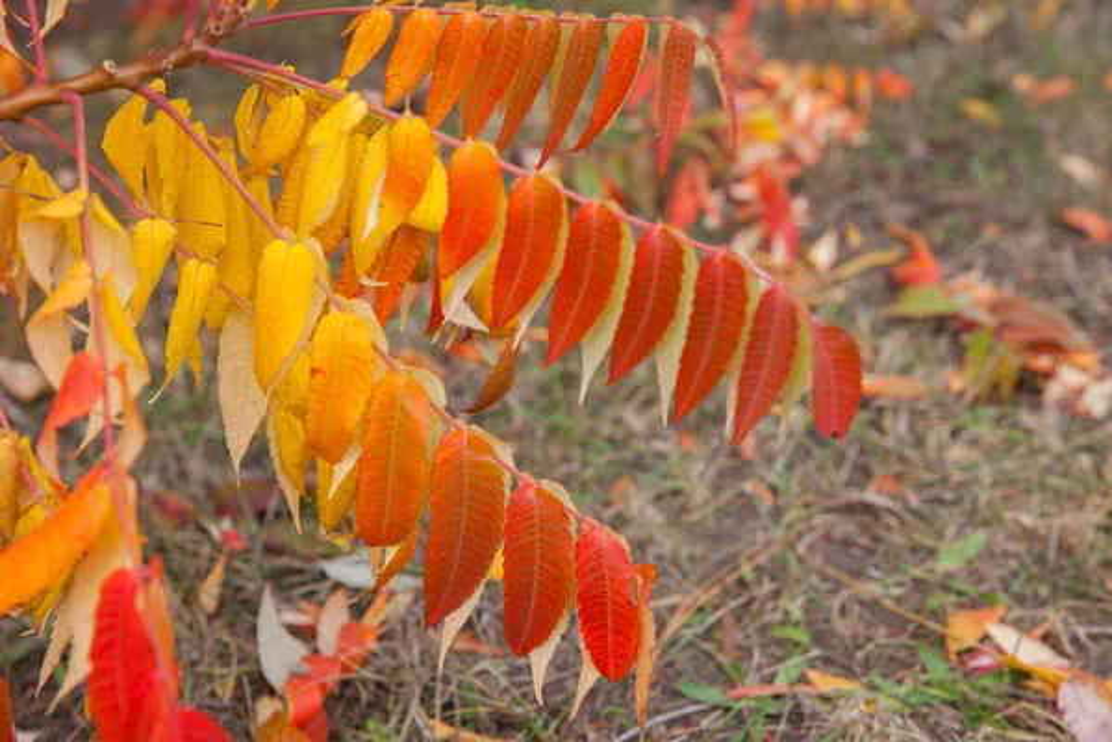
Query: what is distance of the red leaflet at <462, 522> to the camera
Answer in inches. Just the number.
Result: 26.6
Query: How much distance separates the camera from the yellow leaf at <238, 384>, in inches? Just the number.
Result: 26.4
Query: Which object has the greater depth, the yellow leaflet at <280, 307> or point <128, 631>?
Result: yellow leaflet at <280, 307>
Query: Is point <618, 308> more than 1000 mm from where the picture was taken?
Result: no
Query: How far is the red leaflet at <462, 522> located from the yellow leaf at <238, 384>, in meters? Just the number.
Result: 0.108
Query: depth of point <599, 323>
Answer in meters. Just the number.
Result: 0.726
